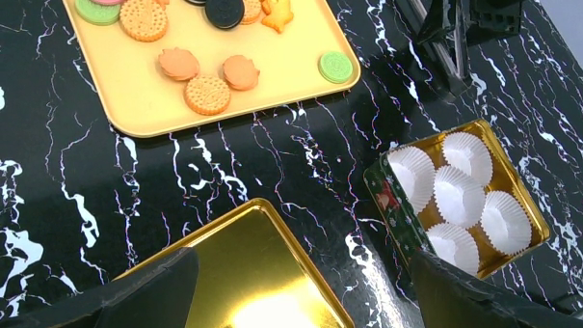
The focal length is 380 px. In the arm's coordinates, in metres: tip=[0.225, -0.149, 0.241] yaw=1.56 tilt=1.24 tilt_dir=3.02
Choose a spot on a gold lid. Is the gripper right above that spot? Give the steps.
Gold lid: pixel (251, 314)
Where the gripper would land: (232, 313)
Offset right in the image ≈ 0.018 m
Offset up in the image ≈ -0.001 m
Image right, in the arm's axes = (cos(yaw), sin(yaw)) = (cos(1.56), sin(1.56)) = (0.011, 1.000)
Image up, in the arm's axes = (-sin(yaw), cos(yaw)) = (-1.000, 0.011)
Move = offset right · image right + offset up · image up = 0.018 · (0.011, 1.000) + (-0.001) · (-1.000, 0.011) = (0.001, 0.018) m
Goal = tip + move = (0.225, -0.149) + (0.001, 0.018) = (0.226, -0.131) m
Length of the move = √(0.001² + 0.018²) = 0.018 m
Lined up (within 0.02 m)? 0.018 < 0.02, so yes
